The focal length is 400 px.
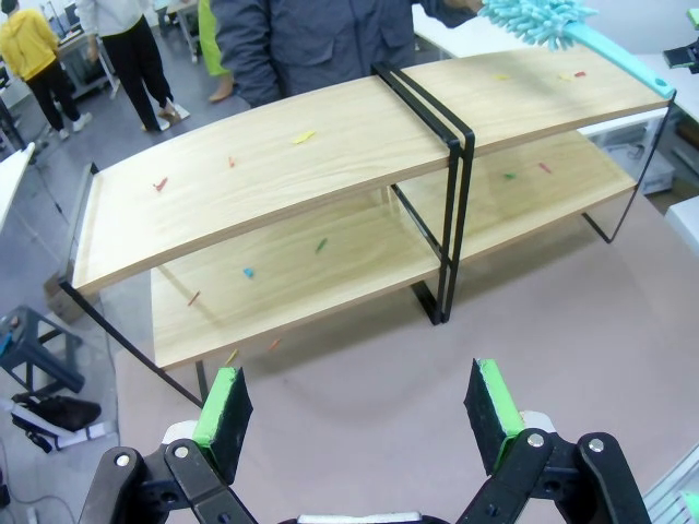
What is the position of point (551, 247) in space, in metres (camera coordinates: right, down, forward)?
(0.382, -0.040, 0.690)

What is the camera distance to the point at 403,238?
21.33 inches

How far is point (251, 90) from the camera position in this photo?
0.830m

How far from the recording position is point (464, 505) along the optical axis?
46.2cm

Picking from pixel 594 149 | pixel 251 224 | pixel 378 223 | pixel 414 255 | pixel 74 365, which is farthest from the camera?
pixel 74 365

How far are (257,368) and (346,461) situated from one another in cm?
20.9

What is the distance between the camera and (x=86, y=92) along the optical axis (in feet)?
11.933

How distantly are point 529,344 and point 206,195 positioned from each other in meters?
0.518

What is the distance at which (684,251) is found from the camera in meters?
0.641

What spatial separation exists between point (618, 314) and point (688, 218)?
3.583ft

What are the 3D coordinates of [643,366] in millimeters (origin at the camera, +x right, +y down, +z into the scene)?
(496, 166, 527)

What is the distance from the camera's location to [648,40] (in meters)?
1.432

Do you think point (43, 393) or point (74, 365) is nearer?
point (43, 393)

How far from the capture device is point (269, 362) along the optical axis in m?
0.622

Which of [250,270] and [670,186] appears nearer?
[250,270]

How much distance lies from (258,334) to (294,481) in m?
0.227

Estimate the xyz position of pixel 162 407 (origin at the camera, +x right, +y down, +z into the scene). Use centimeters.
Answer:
(-31.5, 23.4, 58.8)

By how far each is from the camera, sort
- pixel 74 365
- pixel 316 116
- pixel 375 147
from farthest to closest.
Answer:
1. pixel 74 365
2. pixel 316 116
3. pixel 375 147

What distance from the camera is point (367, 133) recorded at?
0.396 m

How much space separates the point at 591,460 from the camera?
0.257 ft

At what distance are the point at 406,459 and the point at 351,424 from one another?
9.7 cm

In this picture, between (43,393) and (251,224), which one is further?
(43,393)

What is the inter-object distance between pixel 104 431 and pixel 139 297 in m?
0.632
